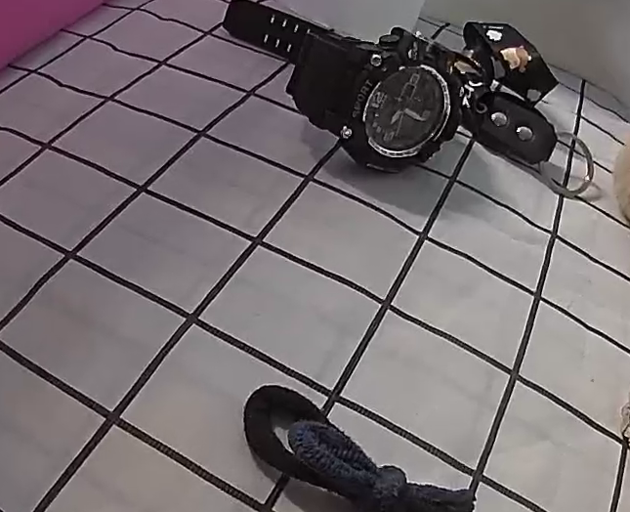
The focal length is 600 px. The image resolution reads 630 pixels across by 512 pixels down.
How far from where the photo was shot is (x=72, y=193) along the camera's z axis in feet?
0.655

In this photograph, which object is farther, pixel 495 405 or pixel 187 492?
pixel 495 405

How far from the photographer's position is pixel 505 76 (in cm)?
26.6

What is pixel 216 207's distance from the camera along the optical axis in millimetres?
206

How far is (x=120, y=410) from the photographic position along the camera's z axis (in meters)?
0.149

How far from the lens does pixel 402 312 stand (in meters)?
0.190

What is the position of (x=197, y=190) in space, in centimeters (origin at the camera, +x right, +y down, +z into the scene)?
(-4.1, -2.4, 21.1)

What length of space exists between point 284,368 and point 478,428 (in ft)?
0.195

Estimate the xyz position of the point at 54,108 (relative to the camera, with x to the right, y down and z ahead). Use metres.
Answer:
(-0.107, -0.066, 0.232)

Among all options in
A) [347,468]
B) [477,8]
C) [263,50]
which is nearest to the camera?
[347,468]

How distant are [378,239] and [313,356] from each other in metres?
0.056

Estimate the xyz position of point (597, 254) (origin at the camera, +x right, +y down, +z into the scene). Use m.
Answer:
(0.118, -0.005, 0.232)

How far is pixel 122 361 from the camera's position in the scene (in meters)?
0.159

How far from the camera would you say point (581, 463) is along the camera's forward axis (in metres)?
0.164

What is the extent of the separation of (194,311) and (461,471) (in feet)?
0.296

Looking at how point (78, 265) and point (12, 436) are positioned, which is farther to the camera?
point (78, 265)

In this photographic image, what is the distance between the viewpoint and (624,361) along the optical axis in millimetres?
196

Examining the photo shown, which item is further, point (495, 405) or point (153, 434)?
point (495, 405)

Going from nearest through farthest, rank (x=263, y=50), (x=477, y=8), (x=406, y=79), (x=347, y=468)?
(x=347, y=468) → (x=406, y=79) → (x=263, y=50) → (x=477, y=8)

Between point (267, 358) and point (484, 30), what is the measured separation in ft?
0.672

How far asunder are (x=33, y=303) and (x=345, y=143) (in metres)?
0.123

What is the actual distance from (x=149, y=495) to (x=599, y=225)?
21.5 cm

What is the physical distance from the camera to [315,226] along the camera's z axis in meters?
0.208
